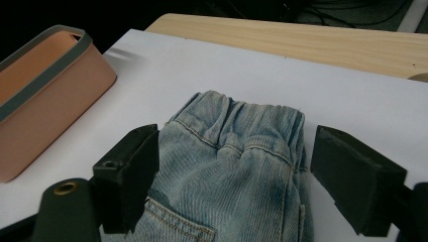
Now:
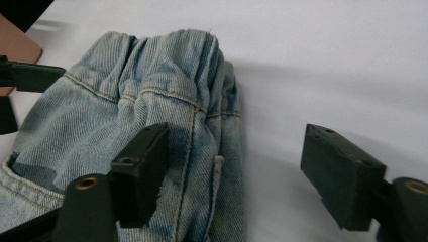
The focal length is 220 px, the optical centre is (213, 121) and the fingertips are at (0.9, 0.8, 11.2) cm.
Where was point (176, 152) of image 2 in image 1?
[274, 198]
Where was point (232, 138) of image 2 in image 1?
[305, 189]
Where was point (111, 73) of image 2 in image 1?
[214, 124]
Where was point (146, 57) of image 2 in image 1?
[246, 119]
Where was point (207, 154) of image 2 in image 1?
[295, 203]
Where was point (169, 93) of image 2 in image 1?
[275, 152]
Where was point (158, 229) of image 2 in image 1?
out of view
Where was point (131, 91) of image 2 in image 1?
[235, 143]
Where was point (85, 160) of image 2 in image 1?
[195, 191]
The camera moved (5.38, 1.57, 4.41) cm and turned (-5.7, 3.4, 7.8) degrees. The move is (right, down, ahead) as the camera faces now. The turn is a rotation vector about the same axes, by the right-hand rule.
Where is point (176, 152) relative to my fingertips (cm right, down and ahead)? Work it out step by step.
Same point in image 1: (274, 198)
Lens distortion: small
Corrected for the turn = (274, 198) rotated by (5.7, -3.4, -7.8) degrees = (267, 166)
Disparity in x = 267 - 176 = 91 px
Pixels from centre = 267 - 213 = 54 px
Depth = (focal length × move right - pixels from centre × move ahead) / disparity = (220 × 5.38 - 54 × 4.41) / 91 = (1183.6 - 238.14) / 91 = 945.46 / 91 = 10.4 cm
Right of the camera = (x - centre x) × depth / focal length = (176 - 213) × 10.4 / 220 = -1.7 cm
Down from the camera = (y - centre y) × depth / focal length = (152 - 121) × 10.4 / 220 = 1.5 cm
Offset = (right, down, depth) - fingertips = (-1.7, 1.5, 10.4) - (0.9, 0.8, 11.2) = (-2.6, 0.7, -0.8) cm
Would the fingertips close on that exact spot? maybe
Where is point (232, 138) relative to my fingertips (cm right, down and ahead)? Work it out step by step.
Same point in image 1: (305, 189)
Lens distortion: small
Corrected for the turn = (305, 189) rotated by (5.7, -3.4, -7.8) degrees = (295, 153)
Disparity in x = 295 - 232 = 63 px
Pixels from centre = 295 - 213 = 82 px
Depth = (focal length × move right - pixels from centre × move ahead) / disparity = (220 × 5.38 - 82 × 4.41) / 63 = (1183.6 - 361.62) / 63 = 821.98 / 63 = 13.0 cm
Right of the camera = (x - centre x) × depth / focal length = (232 - 213) × 13.0 / 220 = 1.1 cm
Down from the camera = (y - centre y) × depth / focal length = (138 - 121) × 13.0 / 220 = 1.0 cm
Offset = (right, down, depth) - fingertips = (1.1, 1.0, 13.0) - (0.9, 0.8, 11.2) = (0.2, 0.2, 1.8) cm
Would the fingertips close on that exact spot? no
